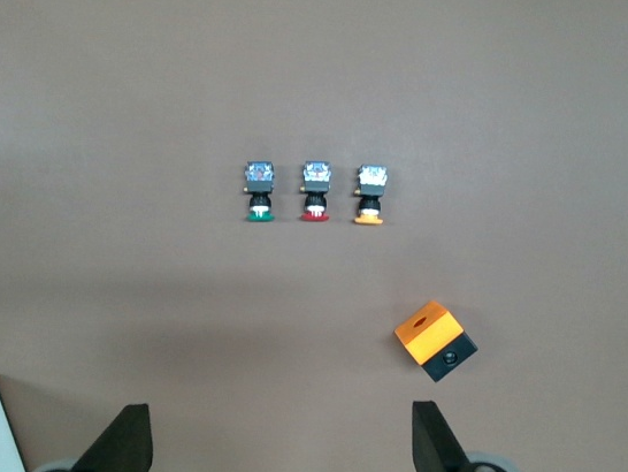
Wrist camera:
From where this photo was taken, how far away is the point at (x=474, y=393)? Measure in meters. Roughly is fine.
Estimated at 0.65m.
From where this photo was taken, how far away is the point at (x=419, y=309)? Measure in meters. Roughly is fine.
Estimated at 0.64m.
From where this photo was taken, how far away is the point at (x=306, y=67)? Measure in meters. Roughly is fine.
Estimated at 0.61m.
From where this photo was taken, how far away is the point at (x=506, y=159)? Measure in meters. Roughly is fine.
Estimated at 0.62m.
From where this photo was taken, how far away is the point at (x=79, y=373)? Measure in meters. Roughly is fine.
Estimated at 0.64m.
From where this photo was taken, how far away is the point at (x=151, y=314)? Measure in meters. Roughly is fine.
Estimated at 0.64m.
